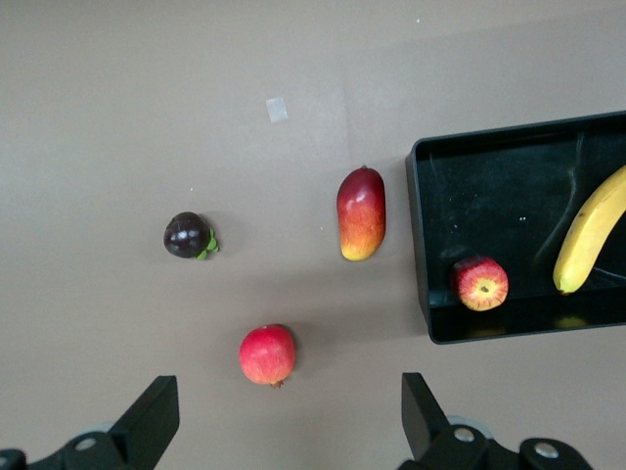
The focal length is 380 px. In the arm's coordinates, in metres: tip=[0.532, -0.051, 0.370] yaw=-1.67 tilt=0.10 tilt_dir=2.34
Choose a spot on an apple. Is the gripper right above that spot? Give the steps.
Apple: pixel (479, 281)
Spot straight below the gripper: (326, 239)
Offset right in the picture ≈ 0.192 m
Offset up in the picture ≈ -0.044 m
Picture right, in the arm's axes = (cos(yaw), sin(yaw)) = (cos(-1.67), sin(-1.67)) = (-0.099, -0.995)
Picture up, in the arm's axes = (-sin(yaw), cos(yaw)) = (0.995, -0.099)
Move = offset right × picture right + offset up × picture up = 0.192 × (-0.099, -0.995) + (-0.044) × (0.995, -0.099) = (-0.063, -0.187) m
Goal = tip + move = (0.532, -0.051) + (-0.063, -0.187) = (0.469, -0.238) m
Length of the move = √((-0.063)² + (-0.187)²) = 0.197 m
Lined up (within 0.02 m)? 0.197 ≥ 0.02, so no
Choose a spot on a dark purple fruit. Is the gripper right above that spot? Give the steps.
Dark purple fruit: pixel (190, 237)
Spot straight below the gripper: (326, 239)
Offset right in the picture ≈ -0.175 m
Offset up in the picture ≈ 0.013 m
Picture right, in the arm's axes = (cos(yaw), sin(yaw)) = (cos(-1.67), sin(-1.67)) = (-0.099, -0.995)
Picture up, in the arm's axes = (-sin(yaw), cos(yaw)) = (0.995, -0.099)
Move = offset right × picture right + offset up × picture up = -0.175 × (-0.099, -0.995) + 0.013 × (0.995, -0.099) = (0.030, 0.173) m
Goal = tip + move = (0.532, -0.051) + (0.030, 0.173) = (0.562, 0.122) m
Length of the move = √(0.030² + 0.173²) = 0.176 m
Lined up (within 0.02 m)? 0.176 ≥ 0.02, so no
